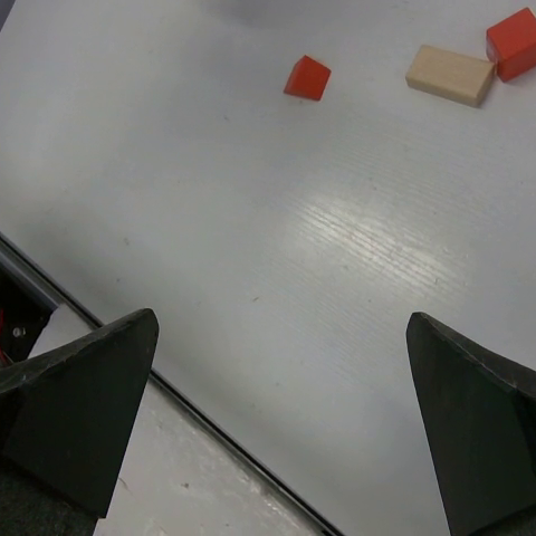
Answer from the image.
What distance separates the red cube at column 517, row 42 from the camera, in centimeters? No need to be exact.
Estimated at 29 centimeters.

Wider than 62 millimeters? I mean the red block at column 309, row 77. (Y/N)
N

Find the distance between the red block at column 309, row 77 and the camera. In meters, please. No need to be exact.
0.38 meters, roughly.

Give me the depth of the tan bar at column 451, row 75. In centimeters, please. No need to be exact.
32 centimeters or so.

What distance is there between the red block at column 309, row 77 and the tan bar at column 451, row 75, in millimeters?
roughly 120 millimeters

